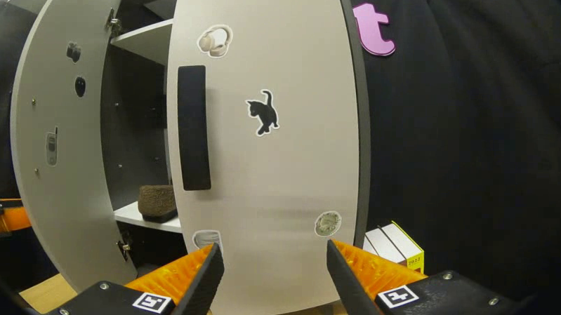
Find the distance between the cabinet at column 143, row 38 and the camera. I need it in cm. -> about 38.3 cm
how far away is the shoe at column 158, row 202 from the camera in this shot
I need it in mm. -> about 381 mm
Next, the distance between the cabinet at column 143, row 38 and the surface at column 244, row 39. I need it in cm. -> about 36.2 cm
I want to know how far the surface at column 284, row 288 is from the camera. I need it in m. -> about 0.273 m
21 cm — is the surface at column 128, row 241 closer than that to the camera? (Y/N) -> N
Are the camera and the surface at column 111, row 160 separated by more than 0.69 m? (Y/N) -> N
